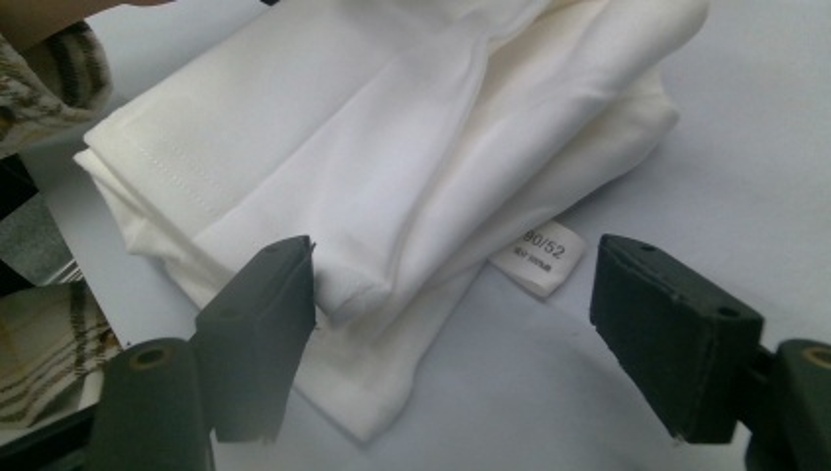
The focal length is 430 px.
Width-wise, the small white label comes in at 1.9 cm.
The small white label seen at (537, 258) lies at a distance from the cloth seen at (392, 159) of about 5.4 cm.
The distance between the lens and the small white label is 13.2 cm.
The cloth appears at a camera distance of 12.5 cm.
